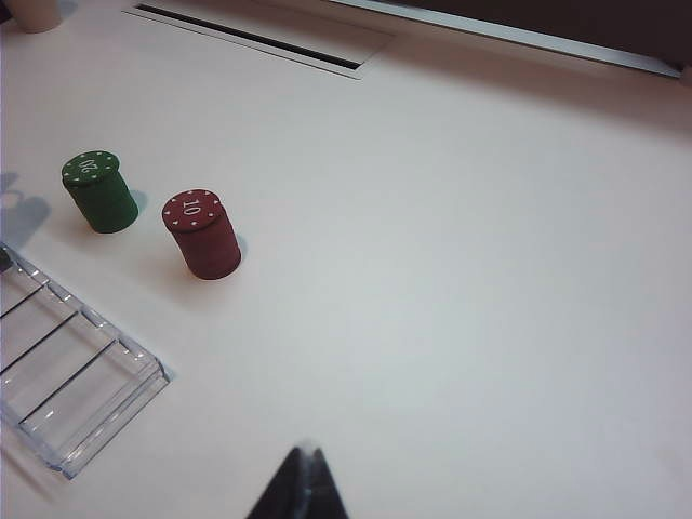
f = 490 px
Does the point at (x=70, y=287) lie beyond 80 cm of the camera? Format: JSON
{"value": false}
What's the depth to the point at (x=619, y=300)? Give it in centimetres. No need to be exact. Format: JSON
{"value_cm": 33}
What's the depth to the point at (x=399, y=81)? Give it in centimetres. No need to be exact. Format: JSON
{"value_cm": 53}
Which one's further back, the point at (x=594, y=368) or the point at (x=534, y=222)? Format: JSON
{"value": "point at (x=534, y=222)"}
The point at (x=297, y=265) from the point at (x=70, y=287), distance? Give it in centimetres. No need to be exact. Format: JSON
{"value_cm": 17}
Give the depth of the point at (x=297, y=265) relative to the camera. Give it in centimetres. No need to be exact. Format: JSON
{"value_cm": 37}
